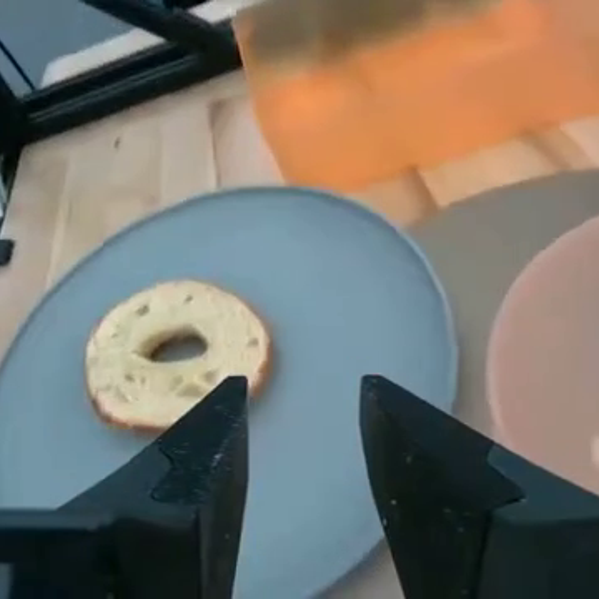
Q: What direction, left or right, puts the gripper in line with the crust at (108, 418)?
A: Left.
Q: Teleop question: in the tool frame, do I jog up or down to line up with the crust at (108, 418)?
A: Down.
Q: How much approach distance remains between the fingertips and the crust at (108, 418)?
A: 140 mm.
